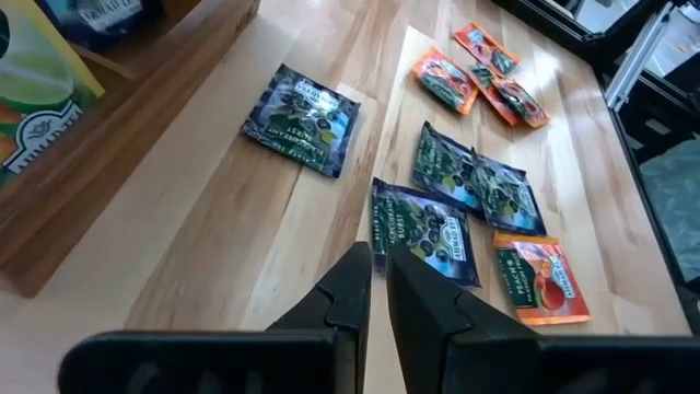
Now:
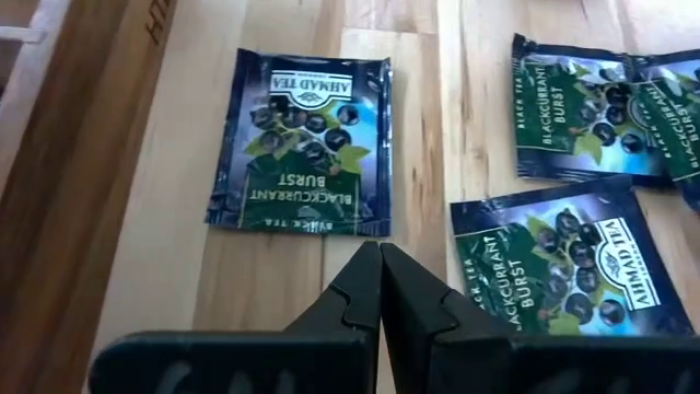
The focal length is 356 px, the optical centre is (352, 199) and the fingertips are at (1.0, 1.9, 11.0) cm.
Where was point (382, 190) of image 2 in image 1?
[340, 156]
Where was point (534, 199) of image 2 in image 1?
[417, 194]
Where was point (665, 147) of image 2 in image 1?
[483, 197]
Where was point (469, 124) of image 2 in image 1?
[392, 150]
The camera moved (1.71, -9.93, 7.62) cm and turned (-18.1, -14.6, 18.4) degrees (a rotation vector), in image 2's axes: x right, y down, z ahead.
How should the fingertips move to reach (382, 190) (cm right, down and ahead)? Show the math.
Same point in image 1: (340, 156)
Lens distortion: small
Corrected for the turn = (340, 156) rotated by (18.1, 14.6, -18.4) degrees = (400, 24)
Parallax in y = 24 - 190 = -166 px
Pixels from centre = 24 - 199 = -175 px
Depth = (focal length × move down - pixels from centre × move ahead) / parallax = (356 × (-9.93) - (-175) × 7.62) / (-166) = (-3535.08 - (-1333.5)) / (-166) = -2201.58 / (-166) = 13.3 cm
Right of the camera = (x - centre x) × depth / focal length = (382 - 352) × 13.3 / 356 = 1.1 cm
Down from the camera = (y - centre y) × depth / focal length = (190 - 199) × 13.3 / 356 = -0.3 cm
From the fingertips = (right, down, depth) - fingertips = (1.1, -0.3, 13.3) - (1.0, 1.9, 11.0) = (0.1, -2.2, 2.3) cm
Between the fingers? no
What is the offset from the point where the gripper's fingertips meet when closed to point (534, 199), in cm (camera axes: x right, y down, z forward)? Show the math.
Same point in image 1: (417, 194)
Lens distortion: small
Corrected for the turn = (417, 194) rotated by (18.1, 14.6, -18.4) degrees = (499, 32)
Parallax in y = 32 - 199 = -167 px
Pixels from centre = 32 - 199 = -167 px
Depth = (focal length × move down - pixels from centre × move ahead) / parallax = (356 × (-9.93) - (-167) × 7.62) / (-167) = (-3535.08 - (-1272.54)) / (-167) = -2262.54 / (-167) = 13.5 cm
Right of the camera = (x - centre x) × depth / focal length = (534 - 352) × 13.5 / 356 = 6.9 cm
Down from the camera = (y - centre y) × depth / focal length = (199 - 199) × 13.5 / 356 = 0.0 cm
From the fingertips = (right, down, depth) - fingertips = (6.9, 0.0, 13.5) - (1.0, 1.9, 11.0) = (5.9, -1.9, 2.5) cm
Between the fingers? no
